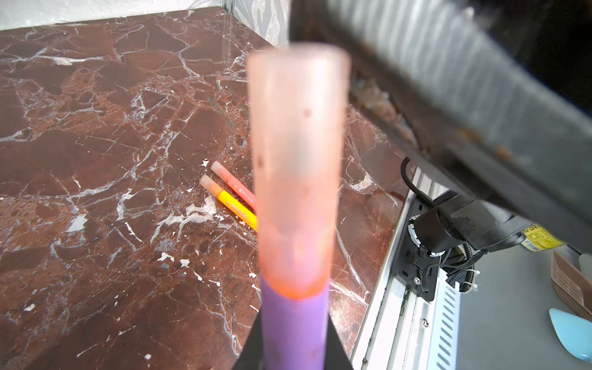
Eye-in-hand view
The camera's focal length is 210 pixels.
### Please tell me the depth of the spot at (100, 183) as seen from the camera. Measure in cm.
26.5

### The spot at (162, 217) or the spot at (114, 313): which one is farther away from the camera?
spot at (162, 217)

### Report the depth value at the spot at (220, 38). Measure in cm.
53.2

### Which is closer to where the photo was taken from, the spot at (208, 196) or the spot at (73, 59)?
spot at (208, 196)

### What's the distance from my viewpoint to the spot at (116, 260)? Measure in cm.
22.9

